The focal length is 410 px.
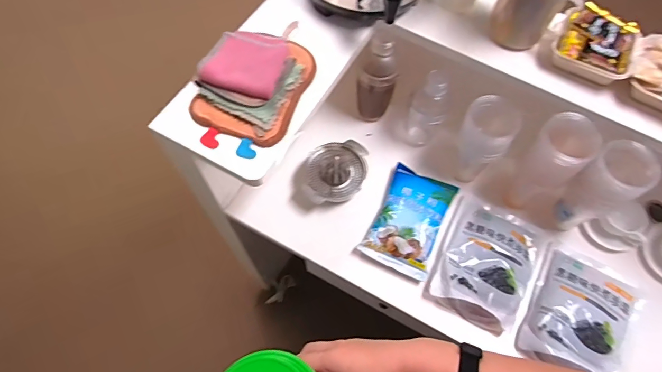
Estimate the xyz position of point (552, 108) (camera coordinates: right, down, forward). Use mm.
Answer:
(381, -134, 696)

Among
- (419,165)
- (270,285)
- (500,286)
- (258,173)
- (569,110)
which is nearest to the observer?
(258,173)

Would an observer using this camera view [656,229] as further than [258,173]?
Yes

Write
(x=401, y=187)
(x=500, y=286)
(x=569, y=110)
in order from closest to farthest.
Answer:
(x=569, y=110), (x=500, y=286), (x=401, y=187)

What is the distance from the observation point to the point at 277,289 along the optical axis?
150.6cm

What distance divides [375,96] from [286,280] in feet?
2.835

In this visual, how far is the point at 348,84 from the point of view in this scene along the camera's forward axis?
37.13 inches

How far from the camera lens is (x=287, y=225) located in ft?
2.849

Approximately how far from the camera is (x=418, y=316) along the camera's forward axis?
786 millimetres

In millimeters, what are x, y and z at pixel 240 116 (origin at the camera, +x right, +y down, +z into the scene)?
(-140, -107, 656)

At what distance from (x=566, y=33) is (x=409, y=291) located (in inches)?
21.90

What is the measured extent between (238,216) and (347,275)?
255mm

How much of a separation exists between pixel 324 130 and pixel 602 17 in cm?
58.7

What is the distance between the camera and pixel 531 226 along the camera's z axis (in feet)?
2.798

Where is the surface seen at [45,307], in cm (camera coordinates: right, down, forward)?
(-129.5, 55.5, 194.7)

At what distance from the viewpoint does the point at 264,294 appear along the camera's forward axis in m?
1.514

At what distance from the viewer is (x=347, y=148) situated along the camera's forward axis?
2.919 feet

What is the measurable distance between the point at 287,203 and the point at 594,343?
63.9 cm

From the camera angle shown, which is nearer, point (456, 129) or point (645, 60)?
point (645, 60)

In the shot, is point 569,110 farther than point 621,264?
No

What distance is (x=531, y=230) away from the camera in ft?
2.785

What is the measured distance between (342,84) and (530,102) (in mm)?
404

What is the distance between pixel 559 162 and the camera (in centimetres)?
70.3
